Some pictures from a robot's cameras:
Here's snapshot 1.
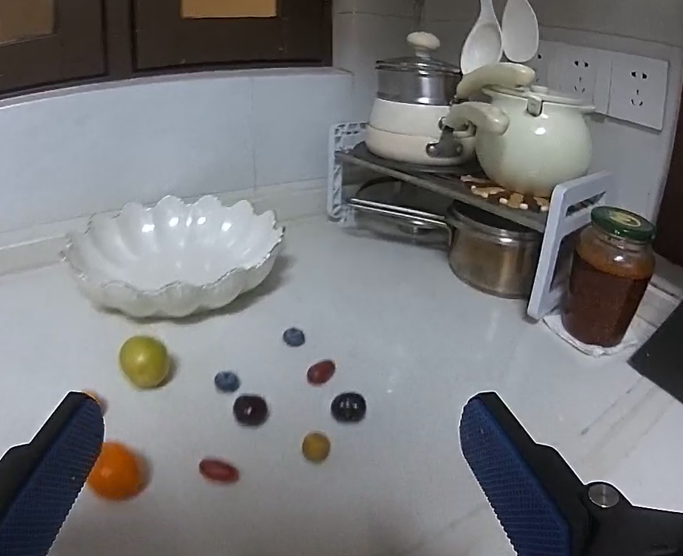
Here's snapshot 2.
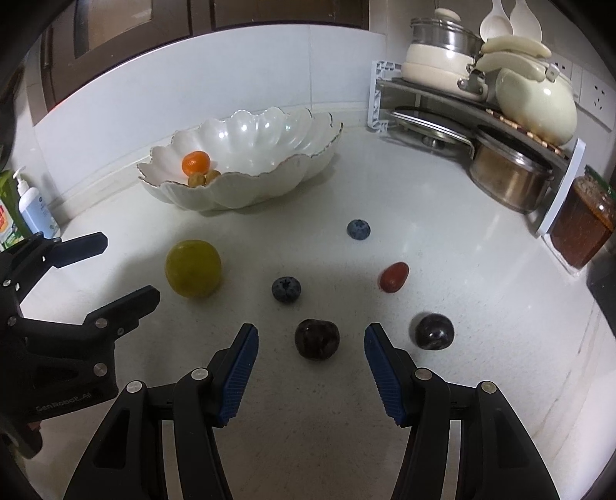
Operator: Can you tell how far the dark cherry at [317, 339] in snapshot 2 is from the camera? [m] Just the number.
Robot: 0.142
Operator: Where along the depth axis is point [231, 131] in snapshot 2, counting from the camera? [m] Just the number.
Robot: 0.364
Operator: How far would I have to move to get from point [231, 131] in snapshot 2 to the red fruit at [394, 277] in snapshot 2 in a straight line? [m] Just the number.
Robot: 0.376
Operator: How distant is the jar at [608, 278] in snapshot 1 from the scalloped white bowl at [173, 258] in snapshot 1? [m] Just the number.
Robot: 0.563
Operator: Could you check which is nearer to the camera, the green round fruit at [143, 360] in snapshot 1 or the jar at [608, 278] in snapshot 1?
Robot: green round fruit
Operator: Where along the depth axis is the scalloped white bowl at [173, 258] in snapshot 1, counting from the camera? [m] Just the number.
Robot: 0.634
